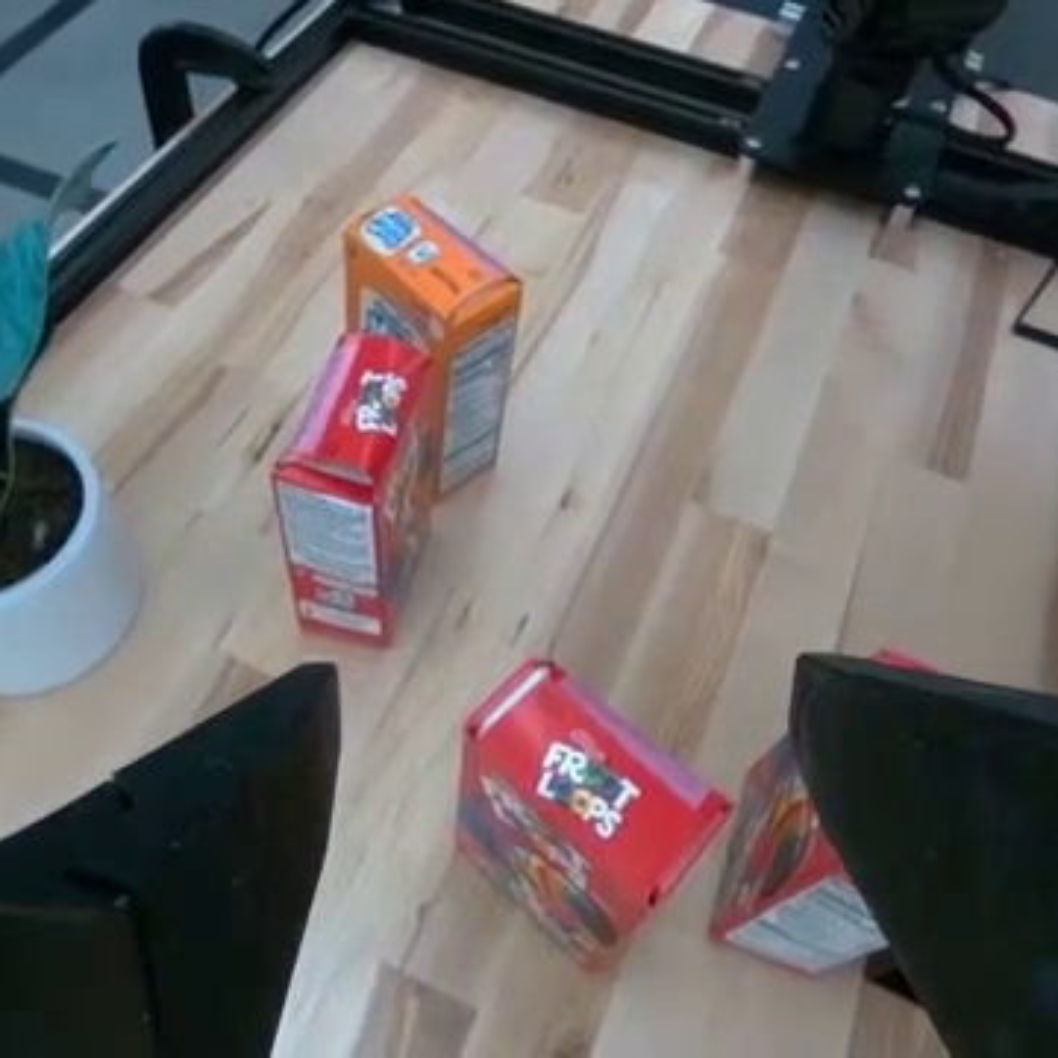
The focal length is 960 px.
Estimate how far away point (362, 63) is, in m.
0.691
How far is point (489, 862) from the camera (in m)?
0.366
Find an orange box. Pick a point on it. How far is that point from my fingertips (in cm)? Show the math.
Where the fingertips would meet: pixel (564, 704), depth ≈ 11.0 cm
Orange box: pixel (430, 295), depth ≈ 39.0 cm
Ahead = object depth − fingertip depth = 39.0 − 11.0 = 28.0 cm
Right of the fingertips ≈ -2.9 cm
Down from the fingertips ≈ -11.8 cm
Total distance = √(ahead² + right² + down²) = √(28.0² + (-2.9)² + (-11.8)²) = 30.5 cm
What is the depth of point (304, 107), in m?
0.657
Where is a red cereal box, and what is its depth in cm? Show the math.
Position in the image: (589, 821)
Edges: (465, 733), (668, 892)
Size in the image = √((668 − 465)² + (892 − 733)²) = 258 px
True size ≈ 7.5 cm
Distance = focal length × true size / size in the image = 960 × 7.5 / 258 = 27.9 cm
